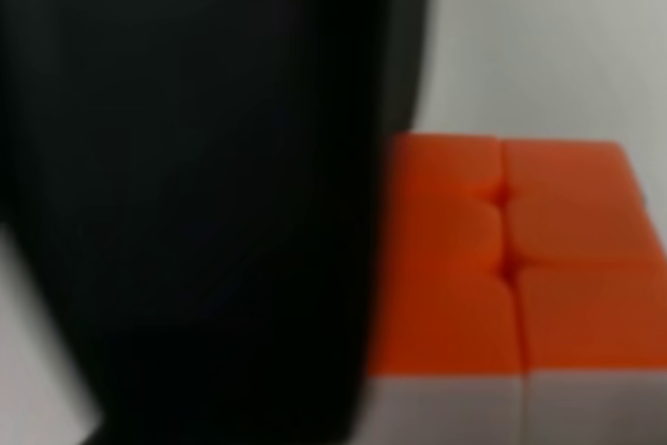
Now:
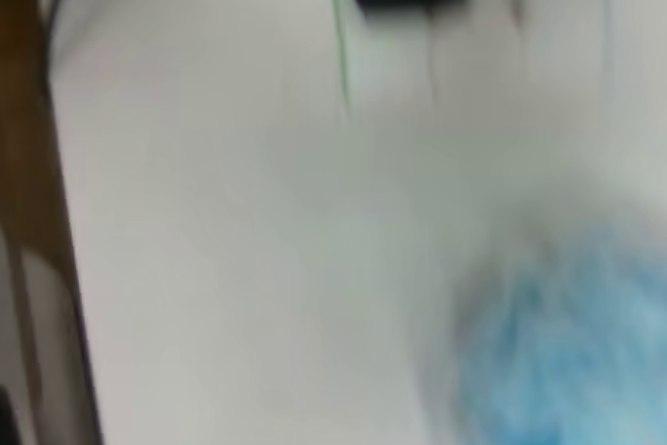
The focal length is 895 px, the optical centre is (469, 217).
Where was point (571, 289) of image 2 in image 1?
out of view
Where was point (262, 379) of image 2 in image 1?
out of view
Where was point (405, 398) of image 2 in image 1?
out of view
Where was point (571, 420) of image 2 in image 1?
out of view
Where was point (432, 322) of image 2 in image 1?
out of view
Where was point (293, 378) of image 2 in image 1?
out of view
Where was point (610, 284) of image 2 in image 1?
out of view
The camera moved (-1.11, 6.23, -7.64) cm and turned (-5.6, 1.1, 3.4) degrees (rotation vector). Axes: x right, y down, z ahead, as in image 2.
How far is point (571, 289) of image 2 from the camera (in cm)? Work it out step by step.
Match in image 1: out of view, so can't triangulate
Depth ≈ 44.6 cm
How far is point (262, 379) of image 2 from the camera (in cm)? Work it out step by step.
Match in image 1: out of view, so can't triangulate
Depth ≈ 42.4 cm
